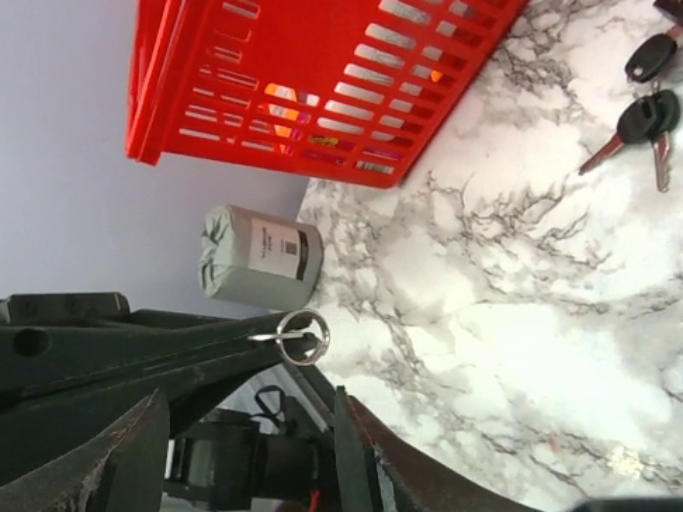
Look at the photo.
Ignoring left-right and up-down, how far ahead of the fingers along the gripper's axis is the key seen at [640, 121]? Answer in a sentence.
Only counting the approach direction, the key seen at [640, 121] is forward of the fingertip plane by 19.2 centimetres.

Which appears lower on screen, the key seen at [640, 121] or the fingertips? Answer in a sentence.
The fingertips are lower in the image.

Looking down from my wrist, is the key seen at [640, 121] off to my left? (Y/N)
N

